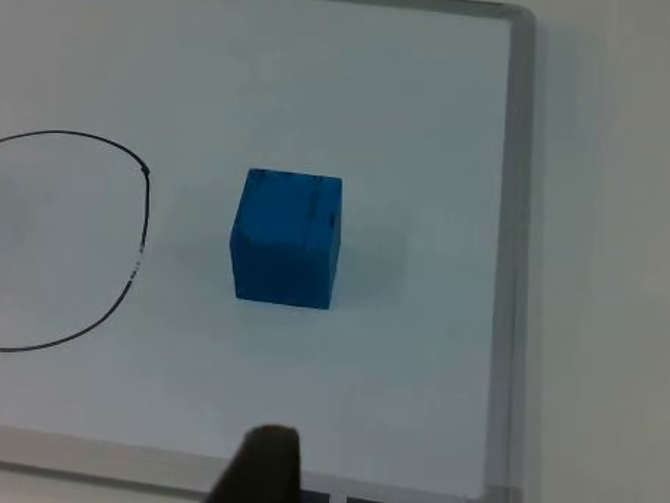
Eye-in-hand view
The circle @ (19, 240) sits 0.500 m from the camera.
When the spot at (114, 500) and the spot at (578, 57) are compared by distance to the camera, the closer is the spot at (114, 500).
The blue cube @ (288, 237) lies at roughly 0.434 m from the camera.
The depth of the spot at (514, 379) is 0.445 m.
